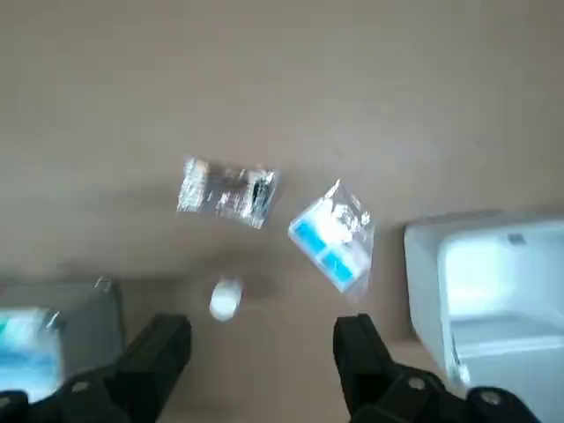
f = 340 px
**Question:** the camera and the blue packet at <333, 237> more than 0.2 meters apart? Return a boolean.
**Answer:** true

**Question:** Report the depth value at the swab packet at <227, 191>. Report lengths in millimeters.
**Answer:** 428 millimeters

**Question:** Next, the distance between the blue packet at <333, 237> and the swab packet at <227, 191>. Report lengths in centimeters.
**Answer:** 14.5 centimeters

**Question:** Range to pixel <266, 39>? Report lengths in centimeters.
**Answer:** 40.4 centimeters

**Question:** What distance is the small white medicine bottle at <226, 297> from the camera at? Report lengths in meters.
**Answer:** 0.372 meters

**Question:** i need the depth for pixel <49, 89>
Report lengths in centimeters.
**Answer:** 41.6 centimeters

